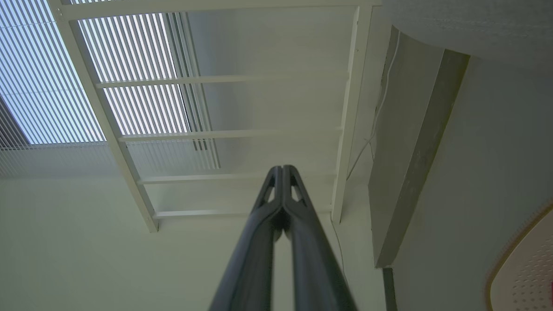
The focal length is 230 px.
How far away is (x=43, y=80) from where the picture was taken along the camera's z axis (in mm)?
998

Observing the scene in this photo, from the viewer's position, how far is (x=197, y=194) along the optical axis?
3.566ft

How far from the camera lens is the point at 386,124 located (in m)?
0.868

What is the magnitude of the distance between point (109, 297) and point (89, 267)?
0.174m

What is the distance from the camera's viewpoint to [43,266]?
1.023 m

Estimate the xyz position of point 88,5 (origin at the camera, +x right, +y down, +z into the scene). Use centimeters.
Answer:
(-53.2, -42.4, 61.0)

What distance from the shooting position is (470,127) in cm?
56.3

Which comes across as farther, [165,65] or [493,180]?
[165,65]

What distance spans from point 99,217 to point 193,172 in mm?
527

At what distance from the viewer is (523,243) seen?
31.3 cm

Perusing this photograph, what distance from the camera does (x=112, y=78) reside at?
78.5cm

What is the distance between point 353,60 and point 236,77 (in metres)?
0.363

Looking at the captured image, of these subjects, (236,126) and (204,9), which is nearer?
(204,9)

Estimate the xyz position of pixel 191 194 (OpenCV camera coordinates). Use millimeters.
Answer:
(-404, 190, 1087)

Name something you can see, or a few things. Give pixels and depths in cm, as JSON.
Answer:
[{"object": "basket", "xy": [522, 271], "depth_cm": 34.1}]

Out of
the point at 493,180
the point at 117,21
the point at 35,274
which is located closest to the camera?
the point at 493,180

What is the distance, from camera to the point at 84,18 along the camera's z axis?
63.0 cm

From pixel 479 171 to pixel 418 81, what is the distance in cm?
29.1
